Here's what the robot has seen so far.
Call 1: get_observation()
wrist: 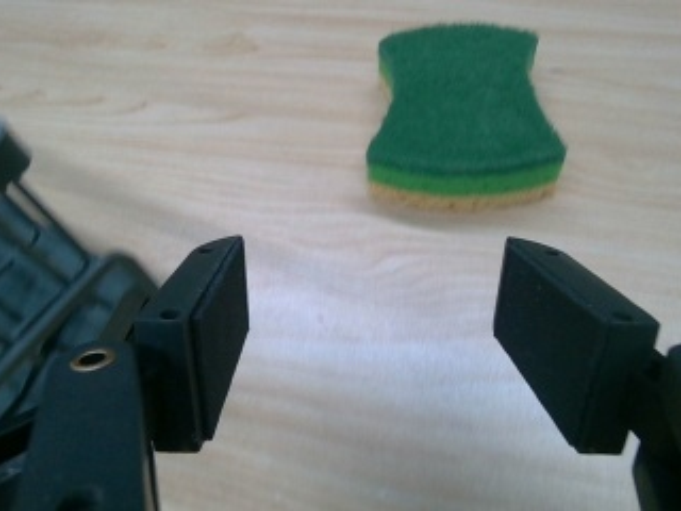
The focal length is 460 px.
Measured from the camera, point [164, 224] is 214 mm away.
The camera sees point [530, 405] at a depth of 150 mm.
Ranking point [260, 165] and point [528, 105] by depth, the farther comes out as point [260, 165].
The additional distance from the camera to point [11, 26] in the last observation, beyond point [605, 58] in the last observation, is 106 mm.
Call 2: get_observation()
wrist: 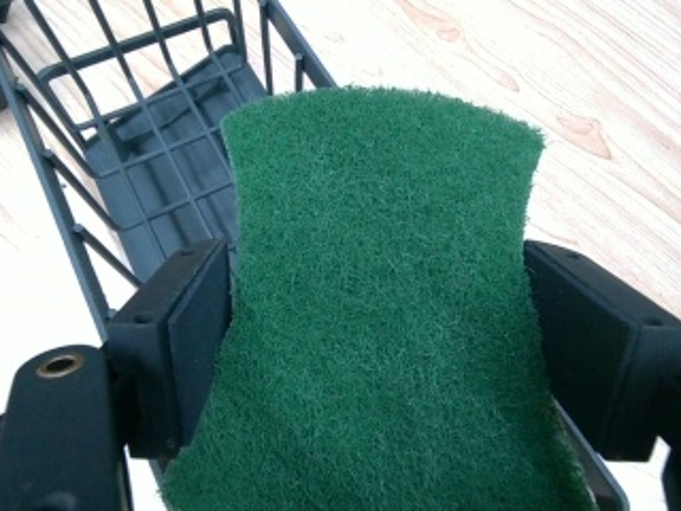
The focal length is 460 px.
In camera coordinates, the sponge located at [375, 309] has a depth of 81 mm.
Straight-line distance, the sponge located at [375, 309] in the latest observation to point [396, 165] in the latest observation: 29 mm.
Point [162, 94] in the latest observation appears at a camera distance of 214 mm.
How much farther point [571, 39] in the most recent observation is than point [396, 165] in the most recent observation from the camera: 214 mm.
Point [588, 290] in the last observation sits 75 mm from the camera.
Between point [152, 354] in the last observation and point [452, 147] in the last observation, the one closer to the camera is point [152, 354] in the last observation.
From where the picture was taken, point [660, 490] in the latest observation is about 204 mm away.
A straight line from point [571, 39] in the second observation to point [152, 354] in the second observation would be 336 mm long.
